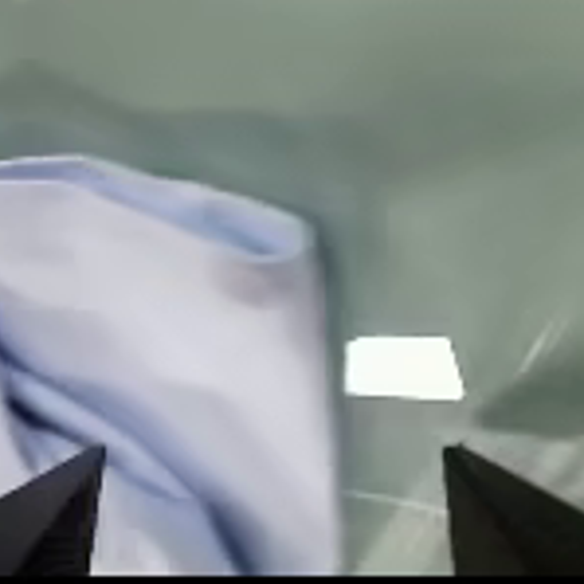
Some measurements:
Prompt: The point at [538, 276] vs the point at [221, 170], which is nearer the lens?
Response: The point at [538, 276].

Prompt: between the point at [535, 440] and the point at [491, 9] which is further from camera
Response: The point at [535, 440].

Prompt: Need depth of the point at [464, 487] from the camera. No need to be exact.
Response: About 7 inches.

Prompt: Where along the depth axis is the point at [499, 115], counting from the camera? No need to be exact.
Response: About 6 inches.

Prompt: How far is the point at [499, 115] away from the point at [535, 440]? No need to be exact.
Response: About 3 inches.

